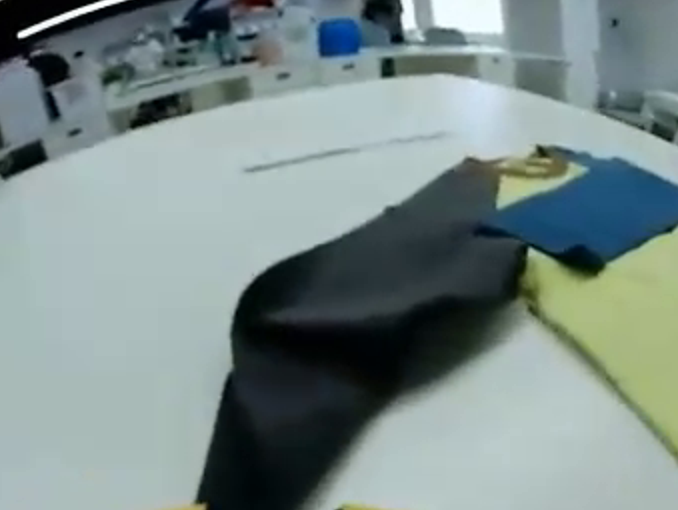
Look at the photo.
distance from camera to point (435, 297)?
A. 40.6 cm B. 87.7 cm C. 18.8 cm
C
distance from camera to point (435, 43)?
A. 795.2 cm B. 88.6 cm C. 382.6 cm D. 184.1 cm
C
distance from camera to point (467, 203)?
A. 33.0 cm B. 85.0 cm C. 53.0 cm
A
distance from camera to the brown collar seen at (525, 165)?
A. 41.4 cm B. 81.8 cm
A
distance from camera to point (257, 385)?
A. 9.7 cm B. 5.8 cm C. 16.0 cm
C
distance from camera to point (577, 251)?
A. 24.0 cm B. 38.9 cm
A
